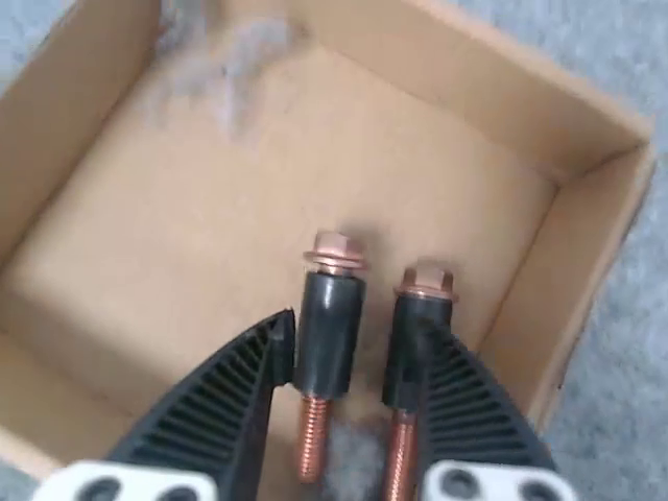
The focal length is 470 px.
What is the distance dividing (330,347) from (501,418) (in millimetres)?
64

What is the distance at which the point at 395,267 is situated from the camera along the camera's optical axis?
0.172 metres

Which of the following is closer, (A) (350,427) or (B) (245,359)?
(B) (245,359)

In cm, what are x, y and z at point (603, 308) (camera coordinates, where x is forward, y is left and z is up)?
(17.1, -9.4, -2.1)

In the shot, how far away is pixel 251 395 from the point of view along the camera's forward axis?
99 mm

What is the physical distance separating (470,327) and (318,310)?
6.1cm

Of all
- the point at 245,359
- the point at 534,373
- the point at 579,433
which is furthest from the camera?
the point at 579,433

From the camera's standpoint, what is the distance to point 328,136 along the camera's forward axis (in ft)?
0.581

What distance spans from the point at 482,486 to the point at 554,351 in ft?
0.231

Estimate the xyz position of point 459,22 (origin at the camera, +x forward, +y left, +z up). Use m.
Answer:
(0.146, -0.036, 0.071)

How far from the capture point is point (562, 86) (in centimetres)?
14.6

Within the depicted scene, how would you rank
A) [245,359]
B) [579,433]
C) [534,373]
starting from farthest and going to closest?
[579,433]
[534,373]
[245,359]

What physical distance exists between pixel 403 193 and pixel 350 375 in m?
0.070

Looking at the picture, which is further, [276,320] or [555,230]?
[555,230]

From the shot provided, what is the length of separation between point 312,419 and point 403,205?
8.2 cm

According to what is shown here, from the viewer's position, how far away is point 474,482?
7.5cm

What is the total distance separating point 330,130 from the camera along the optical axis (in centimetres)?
17.7

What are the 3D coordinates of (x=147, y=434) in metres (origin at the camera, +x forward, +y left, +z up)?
(0.084, 0.035, -0.033)

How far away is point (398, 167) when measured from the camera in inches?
6.97

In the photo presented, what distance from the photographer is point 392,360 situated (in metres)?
0.153

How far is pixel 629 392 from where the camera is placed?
0.167m

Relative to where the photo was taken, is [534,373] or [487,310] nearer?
[534,373]

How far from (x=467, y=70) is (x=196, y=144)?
0.100 m
